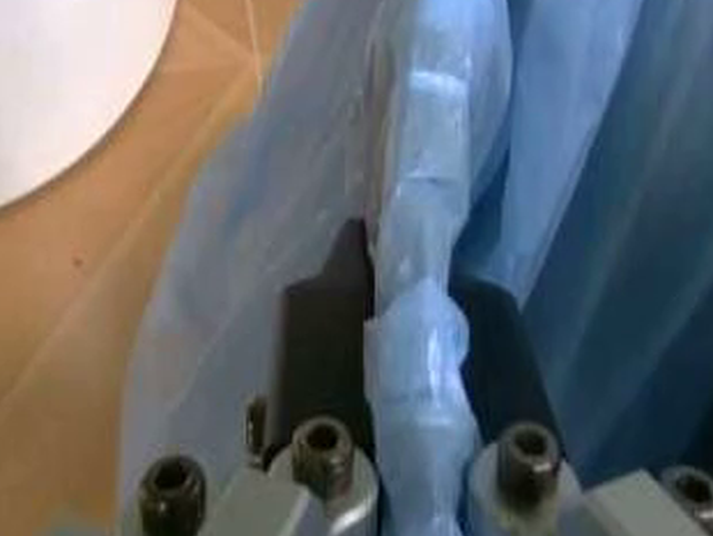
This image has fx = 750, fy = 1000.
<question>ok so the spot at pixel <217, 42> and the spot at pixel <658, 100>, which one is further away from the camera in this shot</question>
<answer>the spot at pixel <217, 42></answer>
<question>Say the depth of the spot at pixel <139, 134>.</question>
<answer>51.6 cm</answer>
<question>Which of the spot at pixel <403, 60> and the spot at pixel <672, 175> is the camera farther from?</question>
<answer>the spot at pixel <672, 175></answer>
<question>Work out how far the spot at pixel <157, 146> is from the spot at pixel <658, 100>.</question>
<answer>39.0 cm</answer>
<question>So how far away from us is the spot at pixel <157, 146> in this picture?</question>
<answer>51.5 cm</answer>
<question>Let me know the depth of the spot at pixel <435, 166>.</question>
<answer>10.6 cm</answer>
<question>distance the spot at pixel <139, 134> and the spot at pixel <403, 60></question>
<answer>44.0 cm</answer>
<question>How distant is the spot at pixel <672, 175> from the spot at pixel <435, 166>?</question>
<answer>12.0 cm</answer>
